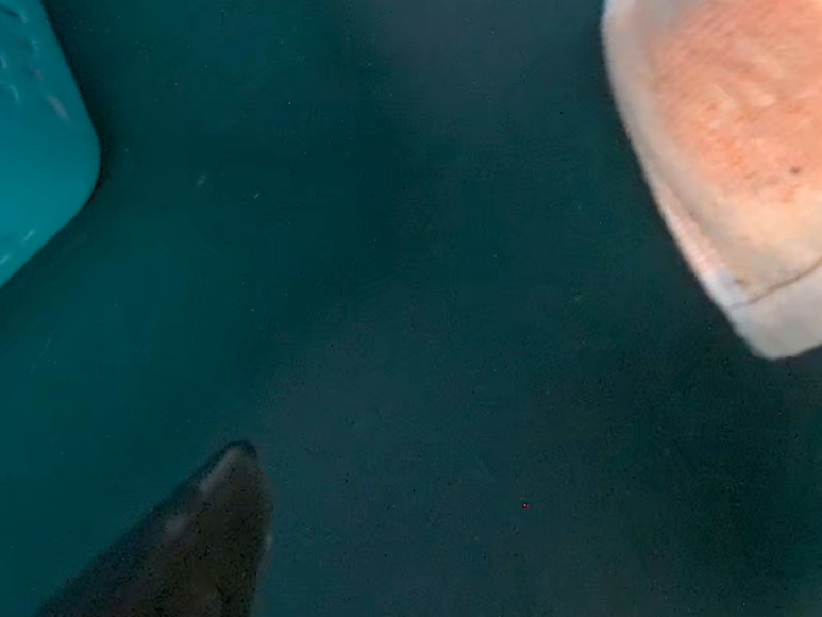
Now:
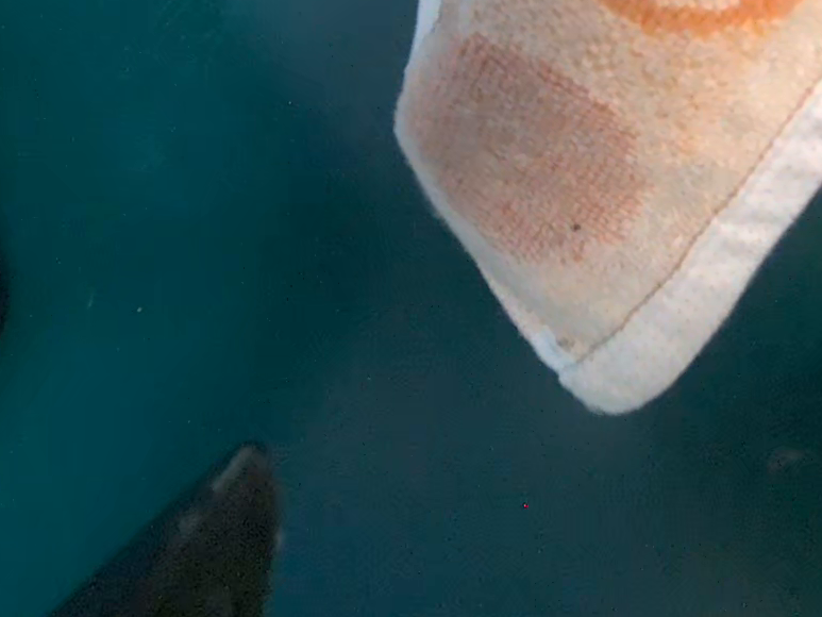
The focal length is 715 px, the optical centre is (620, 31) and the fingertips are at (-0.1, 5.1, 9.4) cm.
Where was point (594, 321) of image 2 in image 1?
[782, 264]
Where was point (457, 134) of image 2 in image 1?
[711, 66]
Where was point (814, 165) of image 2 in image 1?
out of view
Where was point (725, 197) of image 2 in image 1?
out of view
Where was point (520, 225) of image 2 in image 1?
[738, 162]
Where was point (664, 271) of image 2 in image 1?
out of view
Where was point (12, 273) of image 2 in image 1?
[116, 140]
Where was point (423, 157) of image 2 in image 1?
[654, 86]
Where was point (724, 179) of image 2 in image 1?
out of view
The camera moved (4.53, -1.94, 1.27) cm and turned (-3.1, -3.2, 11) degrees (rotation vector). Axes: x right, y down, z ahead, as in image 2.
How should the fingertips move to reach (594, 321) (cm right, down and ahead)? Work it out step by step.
Match in image 1: (782, 264)
Lens distortion: small
With the camera's turn undone = (782, 264) rotated by (3.1, 3.2, -11) degrees = (860, 187)
Shift in x = 860 - 594 = 266 px
Pixels from centre = 860 - 620 = 240 px
Depth = (focal length × move right - pixels from centre × move ahead) / shift = (715 × 4.53 - 240 × 1.27) / 266 = (3238.95 - 304.8) / 266 = 2934.15 / 266 = 11.0 cm
Right of the camera ≈ -0.4 cm
Down from the camera ≈ 4.2 cm
Offset = (right, down, depth) - fingertips = (-0.4, 4.2, 11.0) - (-0.1, 5.1, 9.4) = (-0.3, -0.9, 1.6) cm
Between the fingers? no
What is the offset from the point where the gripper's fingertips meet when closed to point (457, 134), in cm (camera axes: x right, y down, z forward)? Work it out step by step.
Match in image 1: (711, 66)
Lens distortion: small
With the camera's turn undone = (711, 66) rotated by (3.1, 3.2, -11) degrees = (753, 6)
Shift in x = 753 - 457 = 296 px
Pixels from centre = 753 - 620 = 133 px
Depth = (focal length × move right - pixels from centre × move ahead) / shift = (715 × 4.53 - 133 × 1.27) / 296 = (3238.95 - 168.91) / 296 = 3070.04 / 296 = 10.4 cm
Right of the camera = (x - centre x) × depth / focal length = (457 - 620) × 10.4 / 715 = -2.4 cm
Down from the camera = (y - centre y) × depth / focal length = (134 - 31) × 10.4 / 715 = 1.5 cm
Offset = (right, down, depth) - fingertips = (-2.4, 1.5, 10.4) - (-0.1, 5.1, 9.4) = (-2.3, -3.6, 1.0) cm
Between the fingers? no
